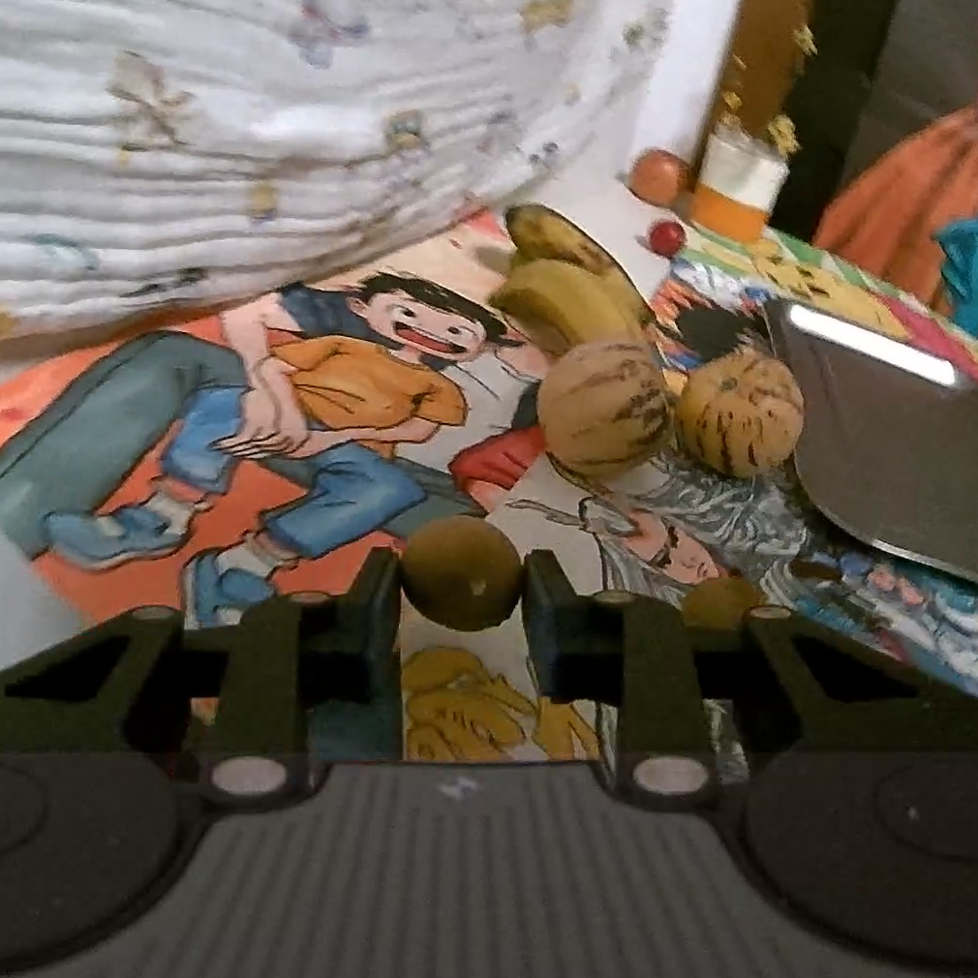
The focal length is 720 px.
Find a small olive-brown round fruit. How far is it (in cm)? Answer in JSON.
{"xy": [461, 575], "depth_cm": 13.0}
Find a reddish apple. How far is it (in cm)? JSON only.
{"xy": [662, 174], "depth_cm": 70.6}
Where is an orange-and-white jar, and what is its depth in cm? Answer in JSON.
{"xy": [733, 187], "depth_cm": 65.2}
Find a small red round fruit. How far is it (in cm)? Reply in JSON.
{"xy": [665, 234], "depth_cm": 56.4}
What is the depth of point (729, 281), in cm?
54.9
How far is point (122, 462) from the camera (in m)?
0.204
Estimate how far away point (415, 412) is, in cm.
27.7
